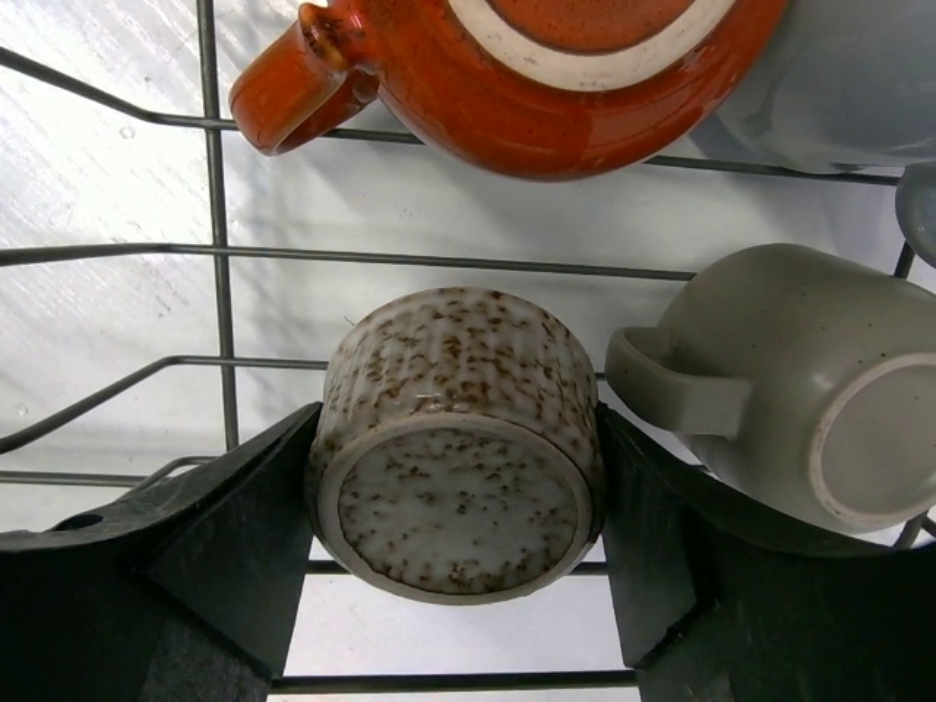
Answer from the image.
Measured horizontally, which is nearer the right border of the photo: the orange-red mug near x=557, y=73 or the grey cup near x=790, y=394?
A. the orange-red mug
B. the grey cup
B.

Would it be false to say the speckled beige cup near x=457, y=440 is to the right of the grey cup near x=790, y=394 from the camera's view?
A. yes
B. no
A.

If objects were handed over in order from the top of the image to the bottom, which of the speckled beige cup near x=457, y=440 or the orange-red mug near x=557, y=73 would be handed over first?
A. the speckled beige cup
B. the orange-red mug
B.

